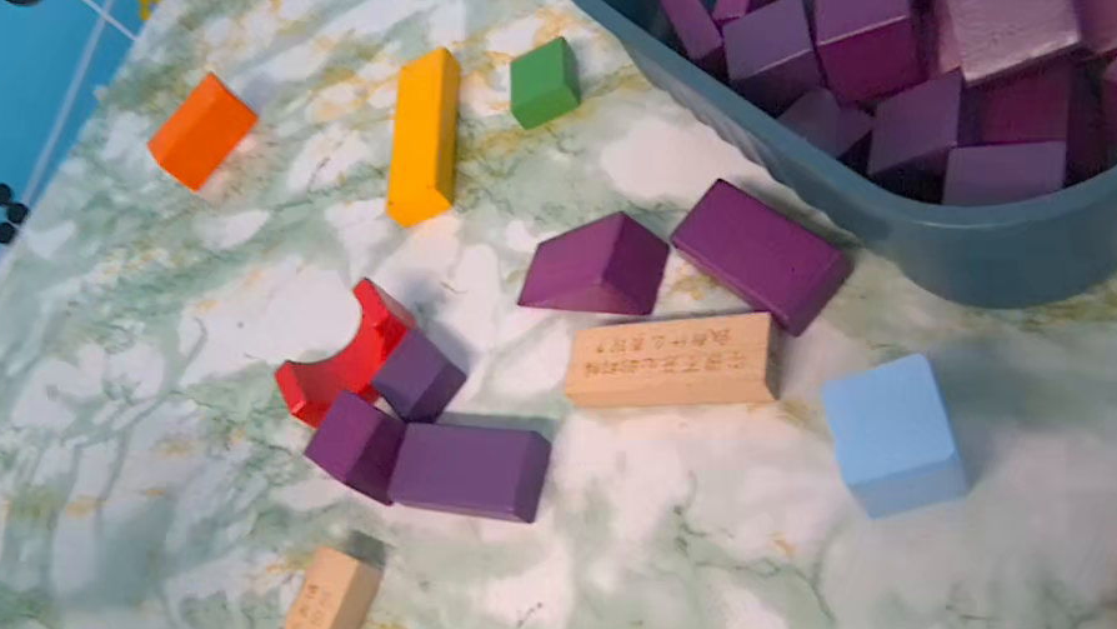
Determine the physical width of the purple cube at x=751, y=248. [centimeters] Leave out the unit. 2.9
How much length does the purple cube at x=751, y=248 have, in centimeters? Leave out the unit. 5.8
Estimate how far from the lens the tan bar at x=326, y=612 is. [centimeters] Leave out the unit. 30.7
